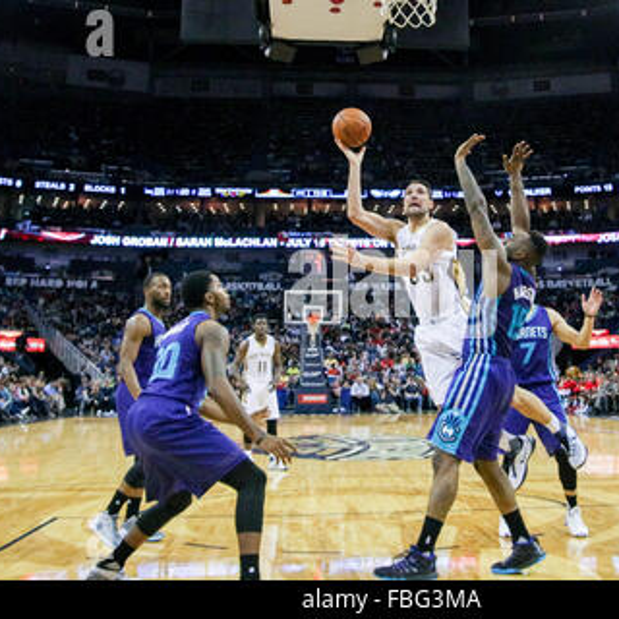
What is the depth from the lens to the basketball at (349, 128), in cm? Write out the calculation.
Edge pixels: (351, 107), (351, 149)
Real span across the line of sight ≈ 32.4 cm
Span in the image = 149 − 107 = 42 px
Focal length ≈ 660 px
Depth = focal length × real span ÷ span in the image = 660 × 32.4 ÷ 42 = 509.1 cm
